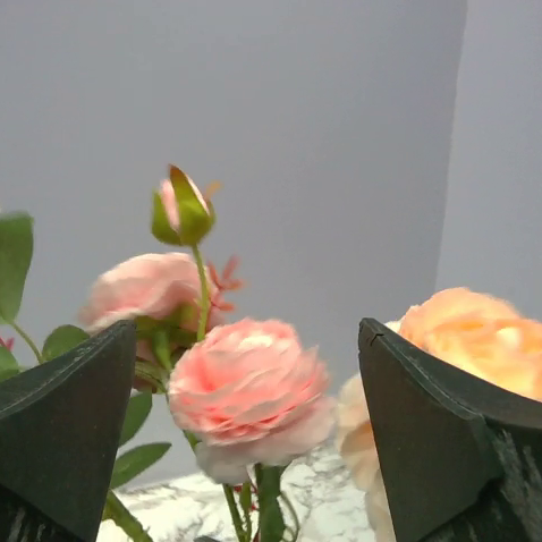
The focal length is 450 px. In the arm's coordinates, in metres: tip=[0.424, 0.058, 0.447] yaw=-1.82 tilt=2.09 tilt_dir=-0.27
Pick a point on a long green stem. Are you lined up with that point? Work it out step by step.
Long green stem: at (116, 510)
Where the gripper would land, going straight down: (250, 409)
Gap right in the picture ≈ -0.065 m
Gap up in the picture ≈ 0.017 m (measured parallel to the ground, though from here the point appears below the landing spot)
Picture right, in the arm's axes = (cos(yaw), sin(yaw)) = (cos(-1.82), sin(-1.82)) = (-0.247, -0.969)
Picture up, in the arm's axes = (-sin(yaw), cos(yaw)) = (0.969, -0.247)
Move = gap right × picture right + gap up × picture up = -0.065 × (-0.247, -0.969) + 0.017 × (0.969, -0.247) = (0.033, 0.059) m
Goal = tip + move = (0.424, 0.058) + (0.033, 0.059) = (0.457, 0.117) m
Distance to move = √(0.033² + 0.059²) = 0.068 m
Lined up (within 0.02 m)? 0.068 ≥ 0.02, so no
